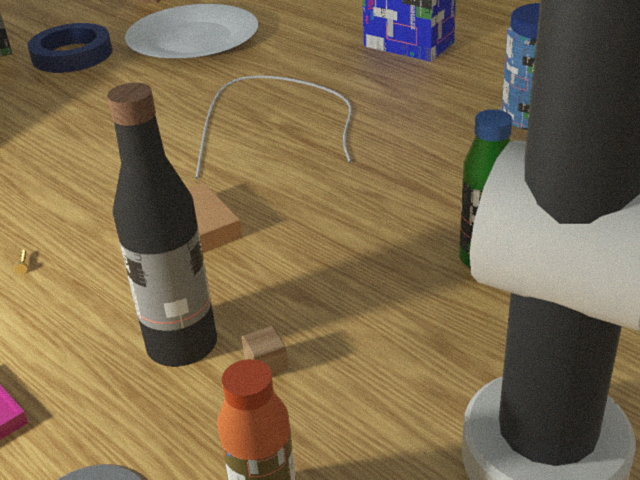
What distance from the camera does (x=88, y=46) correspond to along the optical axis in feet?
3.83

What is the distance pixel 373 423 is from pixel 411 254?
0.21m

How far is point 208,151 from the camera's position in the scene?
0.97 m

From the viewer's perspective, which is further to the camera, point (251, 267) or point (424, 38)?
point (424, 38)

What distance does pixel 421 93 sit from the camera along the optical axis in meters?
1.06

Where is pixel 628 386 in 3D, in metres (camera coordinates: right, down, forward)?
(0.234, 0.111, 0.658)

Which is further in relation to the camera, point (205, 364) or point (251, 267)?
point (251, 267)

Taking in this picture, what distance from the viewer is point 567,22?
1.298 feet

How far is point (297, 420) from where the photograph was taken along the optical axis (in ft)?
2.13

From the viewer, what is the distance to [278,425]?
530 mm

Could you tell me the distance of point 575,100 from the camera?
411 millimetres

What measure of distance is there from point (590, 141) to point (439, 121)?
58.6 centimetres

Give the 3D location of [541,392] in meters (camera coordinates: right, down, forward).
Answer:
(0.134, 0.092, 0.526)

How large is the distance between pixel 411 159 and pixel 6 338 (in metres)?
0.45

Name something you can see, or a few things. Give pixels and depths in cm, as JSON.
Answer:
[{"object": "block", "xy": [266, 349], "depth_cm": 67.4}, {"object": "bottle", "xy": [159, 237], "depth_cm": 62.6}]

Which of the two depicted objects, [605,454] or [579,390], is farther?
[605,454]

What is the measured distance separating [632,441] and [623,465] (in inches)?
0.92

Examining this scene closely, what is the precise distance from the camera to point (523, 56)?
3.014ft
